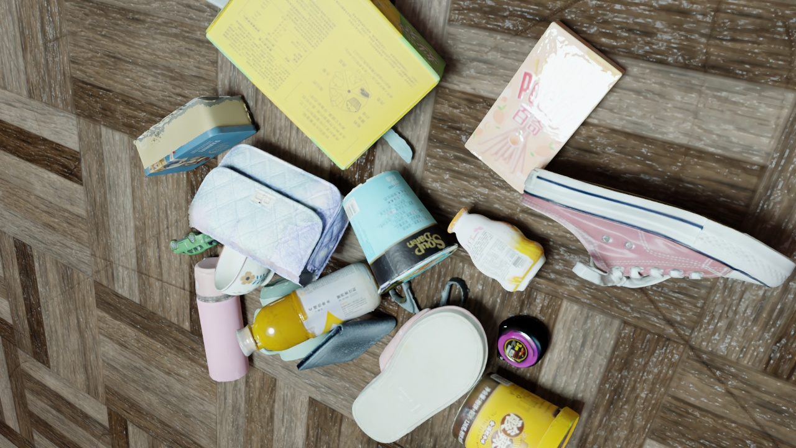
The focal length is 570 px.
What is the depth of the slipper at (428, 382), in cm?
75.1
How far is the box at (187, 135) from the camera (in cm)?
79.7
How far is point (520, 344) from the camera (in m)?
0.655
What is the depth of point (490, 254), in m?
0.607
